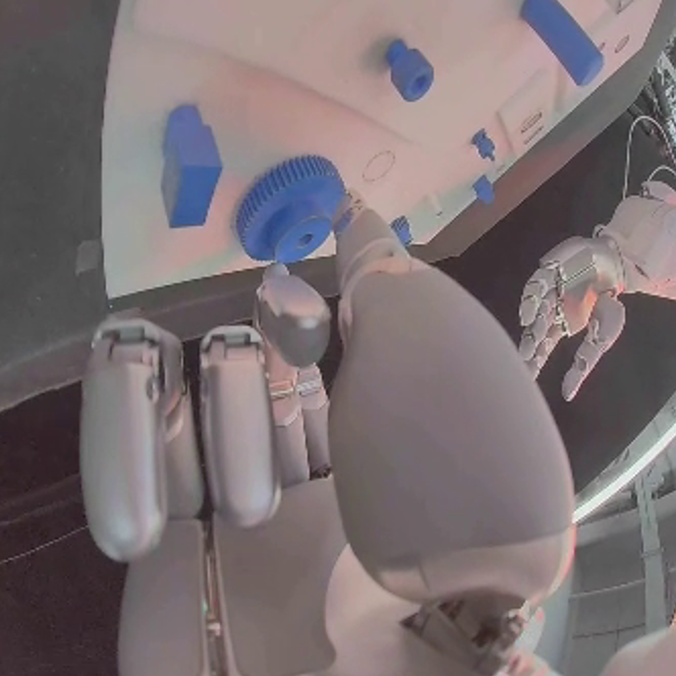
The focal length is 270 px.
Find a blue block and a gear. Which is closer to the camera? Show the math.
Blue block: at (192, 163), depth ≈ 6.2 cm
Gear: at (292, 210), depth ≈ 13.6 cm
Comparison: 6.2 < 13.6
Answer: blue block
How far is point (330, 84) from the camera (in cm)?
10.3
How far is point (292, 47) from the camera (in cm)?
8.0
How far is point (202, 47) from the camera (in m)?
0.063
